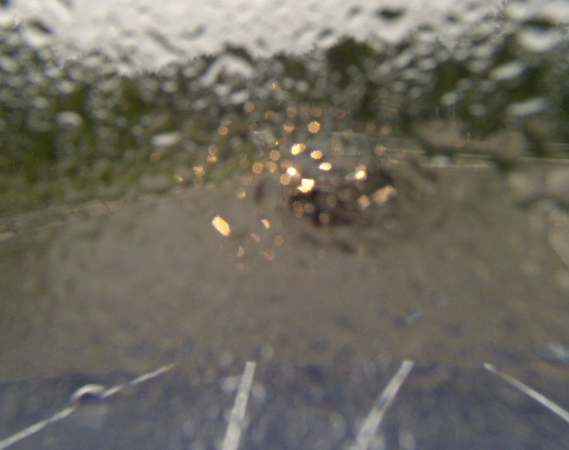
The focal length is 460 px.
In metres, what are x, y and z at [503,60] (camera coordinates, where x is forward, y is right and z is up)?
(38.00, 18.07, 13.69)

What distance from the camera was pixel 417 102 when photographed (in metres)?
45.4

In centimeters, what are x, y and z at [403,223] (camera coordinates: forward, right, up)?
(835, 201, 7)

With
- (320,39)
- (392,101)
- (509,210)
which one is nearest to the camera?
(509,210)

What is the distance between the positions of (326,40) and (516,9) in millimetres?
19931

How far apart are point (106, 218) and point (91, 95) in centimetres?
7288

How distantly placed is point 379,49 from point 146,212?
39879 mm

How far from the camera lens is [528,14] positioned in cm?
3357

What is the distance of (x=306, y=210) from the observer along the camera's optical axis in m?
9.26

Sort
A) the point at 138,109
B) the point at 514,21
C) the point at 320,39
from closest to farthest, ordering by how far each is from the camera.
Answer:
the point at 138,109 < the point at 514,21 < the point at 320,39

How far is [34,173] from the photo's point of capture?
1516 cm

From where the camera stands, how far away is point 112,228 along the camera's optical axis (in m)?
7.66

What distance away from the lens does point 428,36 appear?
153 feet

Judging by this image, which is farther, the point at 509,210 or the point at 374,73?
the point at 374,73

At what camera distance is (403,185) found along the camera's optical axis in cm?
1408

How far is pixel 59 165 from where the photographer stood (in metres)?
17.2

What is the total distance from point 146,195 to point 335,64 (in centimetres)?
4582

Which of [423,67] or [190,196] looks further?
[423,67]

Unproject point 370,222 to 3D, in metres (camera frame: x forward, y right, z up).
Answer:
(8.42, 1.47, 0.09)

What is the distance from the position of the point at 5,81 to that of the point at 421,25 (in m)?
43.5

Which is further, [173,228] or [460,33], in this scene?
[460,33]

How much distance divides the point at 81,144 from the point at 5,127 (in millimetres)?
6407

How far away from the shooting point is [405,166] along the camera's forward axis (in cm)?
2088
